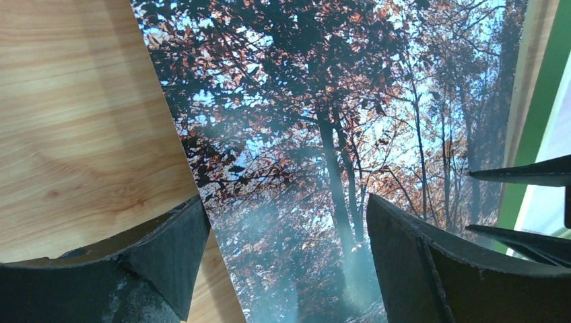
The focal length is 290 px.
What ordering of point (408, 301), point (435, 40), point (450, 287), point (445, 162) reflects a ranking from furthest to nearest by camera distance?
point (445, 162)
point (435, 40)
point (408, 301)
point (450, 287)

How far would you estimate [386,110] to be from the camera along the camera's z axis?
0.607ft

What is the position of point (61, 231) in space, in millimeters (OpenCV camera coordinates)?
(-99, 29, 124)

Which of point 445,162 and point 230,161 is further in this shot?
point 445,162

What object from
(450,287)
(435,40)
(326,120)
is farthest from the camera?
(435,40)

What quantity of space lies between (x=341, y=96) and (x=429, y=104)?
8.6cm

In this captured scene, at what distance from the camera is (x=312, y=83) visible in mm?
148

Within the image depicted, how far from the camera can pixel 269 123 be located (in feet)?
0.46

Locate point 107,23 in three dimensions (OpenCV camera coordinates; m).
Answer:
(-0.069, -0.053, 0.109)

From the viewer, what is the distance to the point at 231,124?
13.0cm

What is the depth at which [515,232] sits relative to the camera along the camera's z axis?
0.23 metres

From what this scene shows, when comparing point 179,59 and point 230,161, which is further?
point 230,161

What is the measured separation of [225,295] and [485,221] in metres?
0.29

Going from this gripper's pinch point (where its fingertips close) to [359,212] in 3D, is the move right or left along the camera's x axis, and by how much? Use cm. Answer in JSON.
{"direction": "right", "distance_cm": 4.8}

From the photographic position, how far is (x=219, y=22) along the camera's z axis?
11.6 centimetres

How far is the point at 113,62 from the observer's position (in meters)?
0.11

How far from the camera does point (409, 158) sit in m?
0.21

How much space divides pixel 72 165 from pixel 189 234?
2.24 inches

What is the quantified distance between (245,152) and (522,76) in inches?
11.20

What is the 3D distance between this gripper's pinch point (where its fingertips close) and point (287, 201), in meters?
0.01

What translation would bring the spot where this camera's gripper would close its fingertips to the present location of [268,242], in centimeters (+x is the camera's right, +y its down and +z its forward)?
(-1.1, 2.5, 1.0)

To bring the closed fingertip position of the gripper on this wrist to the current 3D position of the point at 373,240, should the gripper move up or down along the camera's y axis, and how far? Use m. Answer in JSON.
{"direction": "down", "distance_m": 0.018}

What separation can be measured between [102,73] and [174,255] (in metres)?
0.08

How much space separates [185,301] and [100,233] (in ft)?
0.18

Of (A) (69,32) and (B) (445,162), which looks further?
(B) (445,162)

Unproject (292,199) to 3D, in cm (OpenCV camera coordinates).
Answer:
(0.1, 1.9, 16.0)

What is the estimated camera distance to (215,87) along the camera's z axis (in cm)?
12.1
